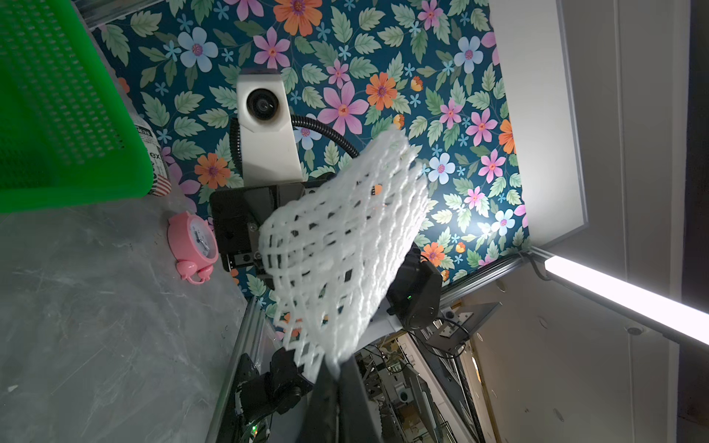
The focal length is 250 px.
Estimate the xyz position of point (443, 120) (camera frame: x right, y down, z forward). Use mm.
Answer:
(296, -284, 727)

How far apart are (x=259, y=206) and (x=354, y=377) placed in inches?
4.61

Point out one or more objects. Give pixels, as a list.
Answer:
- net [346,246]

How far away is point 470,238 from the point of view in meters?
0.85

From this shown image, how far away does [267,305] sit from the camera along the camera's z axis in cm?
79.9

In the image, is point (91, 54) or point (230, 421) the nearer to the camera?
point (91, 54)

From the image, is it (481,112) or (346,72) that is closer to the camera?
(346,72)

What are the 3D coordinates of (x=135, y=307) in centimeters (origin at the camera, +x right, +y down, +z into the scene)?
(-29.1, 11.0, 34.8)

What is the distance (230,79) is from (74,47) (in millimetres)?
342

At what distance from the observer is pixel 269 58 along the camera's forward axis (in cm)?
61.5

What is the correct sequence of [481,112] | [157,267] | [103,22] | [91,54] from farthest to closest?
[481,112] > [103,22] > [157,267] > [91,54]

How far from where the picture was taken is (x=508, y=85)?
75.5cm

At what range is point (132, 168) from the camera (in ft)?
1.09

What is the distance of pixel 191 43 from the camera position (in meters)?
0.59

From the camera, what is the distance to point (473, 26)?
0.67 meters

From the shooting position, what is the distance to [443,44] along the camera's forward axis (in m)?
0.67

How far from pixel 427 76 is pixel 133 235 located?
2.478 feet

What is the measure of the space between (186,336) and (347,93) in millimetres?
628
